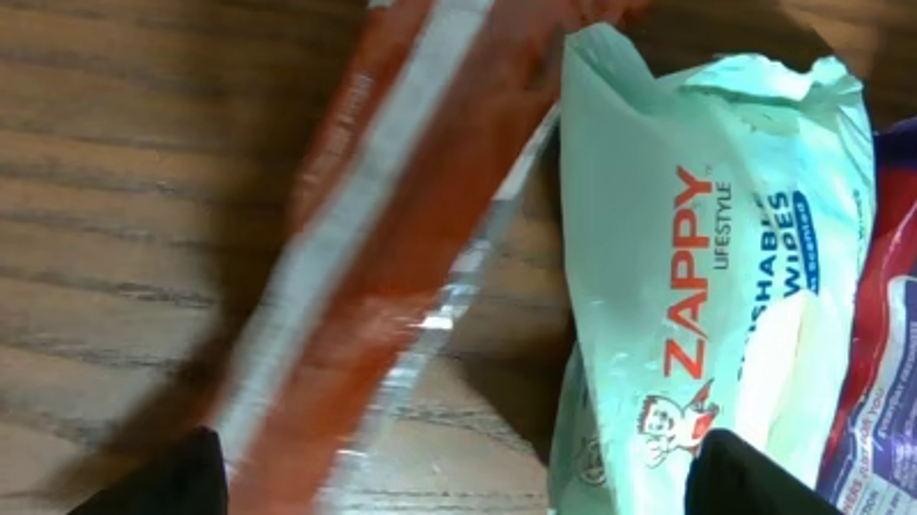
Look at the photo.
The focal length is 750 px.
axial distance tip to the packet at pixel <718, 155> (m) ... 0.04
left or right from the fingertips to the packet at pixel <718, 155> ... right
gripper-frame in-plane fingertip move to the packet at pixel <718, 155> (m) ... right by 0.04 / up by 0.03
